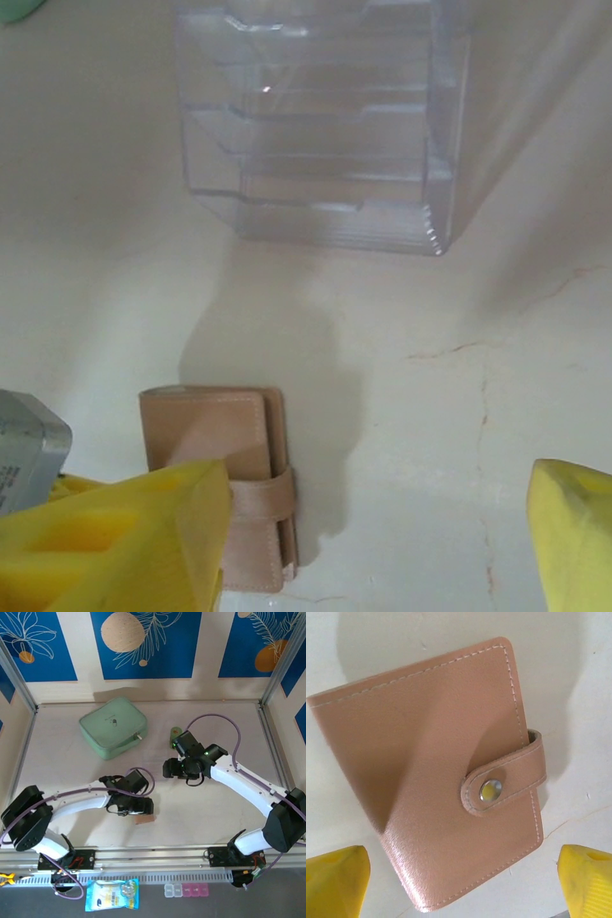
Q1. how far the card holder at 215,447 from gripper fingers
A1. 0.177 m

